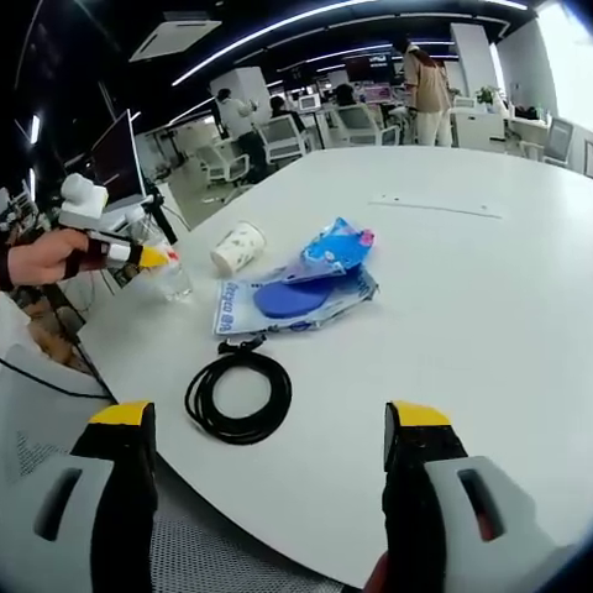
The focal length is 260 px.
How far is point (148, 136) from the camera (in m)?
4.341
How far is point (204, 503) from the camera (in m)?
0.173
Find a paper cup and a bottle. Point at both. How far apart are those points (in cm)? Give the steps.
Paper cup: at (243, 243), depth ≈ 42.1 cm
Bottle: at (169, 277), depth ≈ 39.5 cm
Difference across the image ≈ 12.9 cm
Depth difference = 42.1 − 39.5 = 2.6 cm
Straight-line distance = √(difference across the image² + depth difference²) = √(12.9² + 2.6²) = 13.2 cm
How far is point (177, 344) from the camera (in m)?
0.353
